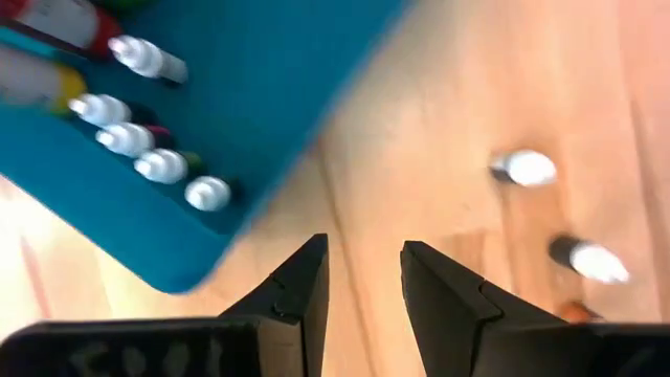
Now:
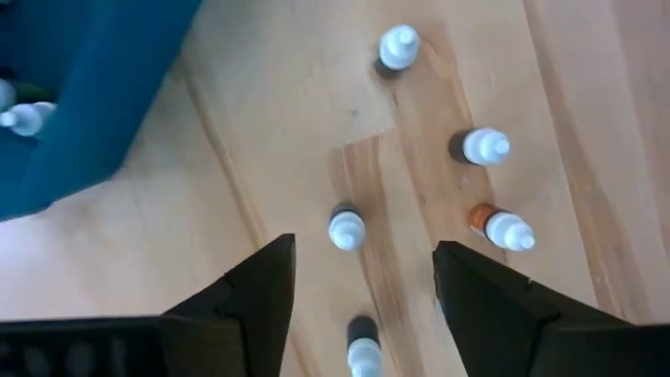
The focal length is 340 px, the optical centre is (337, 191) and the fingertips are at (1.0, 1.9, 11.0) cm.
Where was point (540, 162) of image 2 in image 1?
[634, 270]
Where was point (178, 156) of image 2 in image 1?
[303, 227]
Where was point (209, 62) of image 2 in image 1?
[346, 152]
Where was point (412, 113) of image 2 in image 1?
[519, 215]
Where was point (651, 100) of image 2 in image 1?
out of view
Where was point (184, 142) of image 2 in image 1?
[311, 217]
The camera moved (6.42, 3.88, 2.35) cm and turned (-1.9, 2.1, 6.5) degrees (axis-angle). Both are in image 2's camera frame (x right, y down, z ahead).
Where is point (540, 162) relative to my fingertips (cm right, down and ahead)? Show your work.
Match in image 1: (634, 270)
Lens distortion: small
With the camera's turn undone = (634, 270) rotated by (1.9, -2.1, -6.5) degrees = (617, 224)
Parallax in x = 617 - 540 = 77 px
Pixels from centre = 617 - 337 = 280 px
Depth = (focal length × move right - pixels from centre × move ahead) / parallax = (340 × 6.42 - 280 × 2.35) / 77 = (2182.8 - 658) / 77 = 1524.8 / 77 = 19.8 cm
Right of the camera = (x - centre x) × depth / focal length = (540 - 337) × 19.8 / 340 = 11.8 cm
Down from the camera = (y - centre y) × depth / focal length = (162 - 191) × 19.8 / 340 = -1.7 cm
From the fingertips = (right, down, depth) - fingertips = (11.8, -1.7, 19.8) - (1.0, 1.9, 11.0) = (10.8, -3.6, 8.8) cm
Between the fingers? no
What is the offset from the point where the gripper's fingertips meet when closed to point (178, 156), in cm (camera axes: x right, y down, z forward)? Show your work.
Match in image 1: (303, 227)
Lens distortion: small
With the camera's turn undone = (303, 227) rotated by (1.9, -2.1, -6.5) degrees = (294, 220)
Parallax in x = 294 - 178 = 116 px
Pixels from centre = 294 - 337 = -43 px
Depth = (focal length × move right - pixels from centre × move ahead) / parallax = (340 × 6.42 - (-43) × 2.35) / 116 = (2182.8 - (-101.05)) / 116 = 2283.85 / 116 = 19.7 cm
Right of the camera = (x - centre x) × depth / focal length = (178 - 337) × 19.7 / 340 = -9.2 cm
Down from the camera = (y - centre y) × depth / focal length = (156 - 191) × 19.7 / 340 = -2.0 cm
From the fingertips = (right, down, depth) - fingertips = (-9.2, -2.0, 19.7) - (1.0, 1.9, 11.0) = (-10.2, -3.9, 8.7) cm
Between the fingers? no
